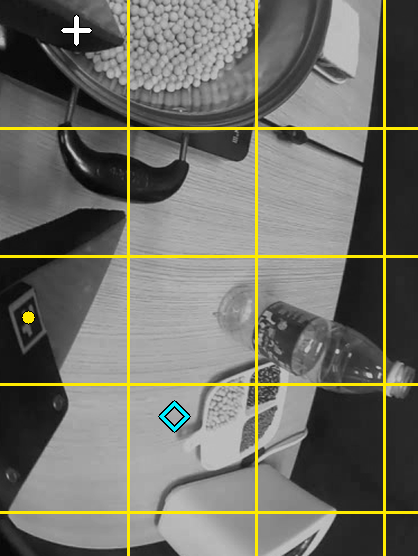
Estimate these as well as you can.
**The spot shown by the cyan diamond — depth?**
approx. 38.6 cm

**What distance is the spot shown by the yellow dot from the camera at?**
approx. 8.3 cm

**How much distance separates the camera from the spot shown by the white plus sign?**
approx. 9.4 cm

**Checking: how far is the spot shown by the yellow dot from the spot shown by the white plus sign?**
approx. 9.1 cm

